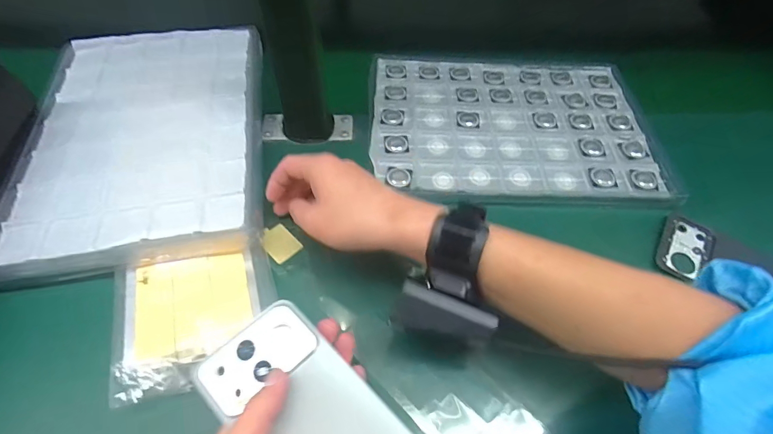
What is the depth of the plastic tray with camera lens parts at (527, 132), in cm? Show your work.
Edges: (369, 155), (670, 165)
Actual size ~ 34.6 cm
Size in pixels = sqrt((670 - 369)**2 + (165 - 155)**2) = 301 px
Focal length ~ 410 px
Depth = focal length * actual size / size in pixels = 410 * 34.6 / 301 = 47.1 cm
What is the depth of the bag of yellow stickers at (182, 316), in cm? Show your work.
Edges: (114, 298), (277, 298)
Actual size ~ 12.8 cm
Size in pixels = 277 - 114 = 163 px
Depth = focal length * actual size / size in pixels = 410 * 12.8 / 163 = 32.2 cm
